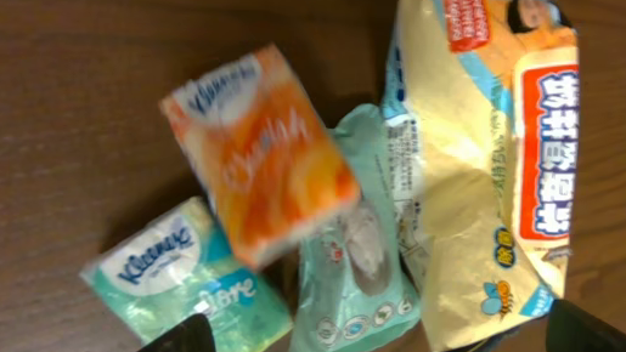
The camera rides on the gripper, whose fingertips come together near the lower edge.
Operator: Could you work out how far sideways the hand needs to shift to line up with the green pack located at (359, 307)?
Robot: 0.6 cm left.
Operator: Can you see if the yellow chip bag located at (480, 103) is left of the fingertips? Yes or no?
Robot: No.
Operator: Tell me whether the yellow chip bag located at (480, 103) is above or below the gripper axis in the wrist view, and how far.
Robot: 3.6 cm up.
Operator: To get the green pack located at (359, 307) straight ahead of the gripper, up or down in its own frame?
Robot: Down.
